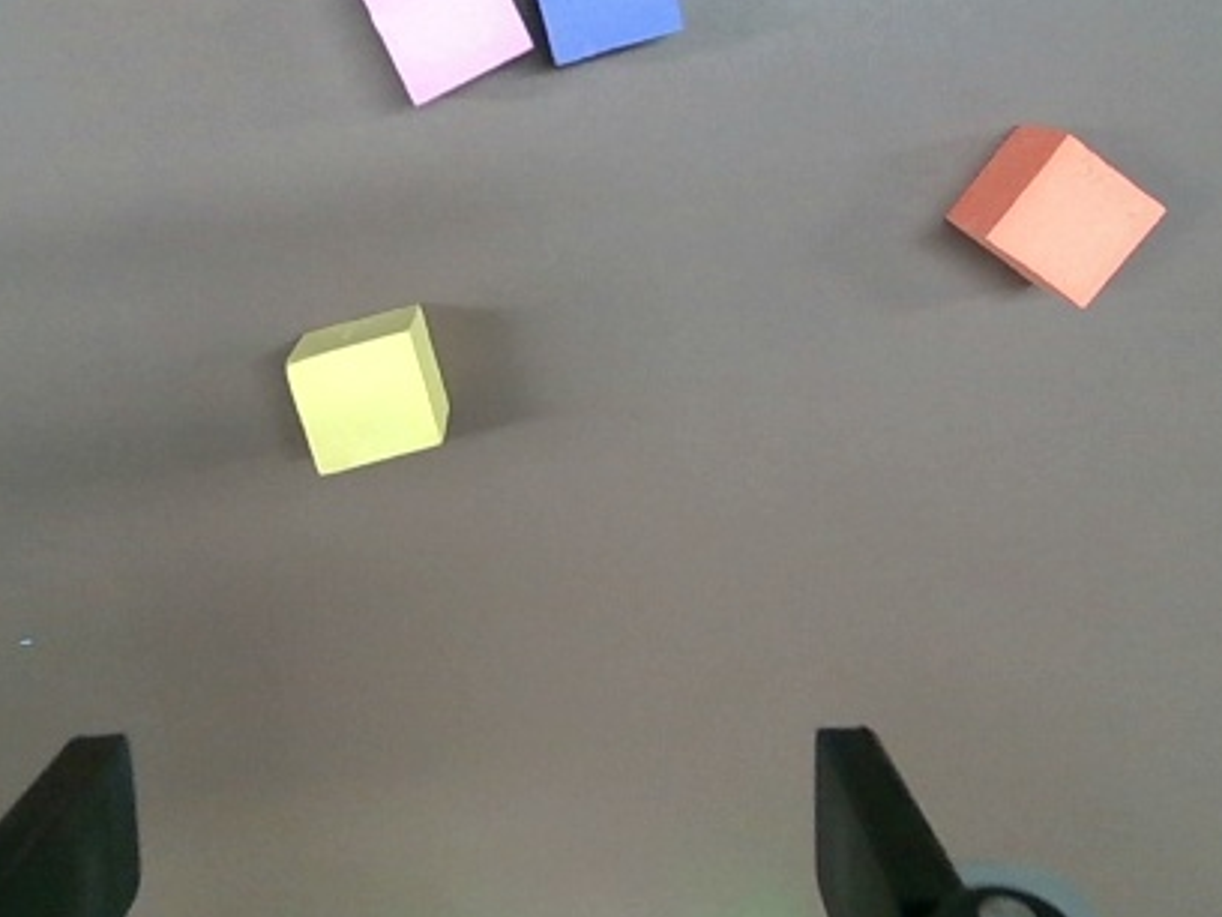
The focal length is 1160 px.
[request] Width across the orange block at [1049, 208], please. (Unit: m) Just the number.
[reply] 0.077
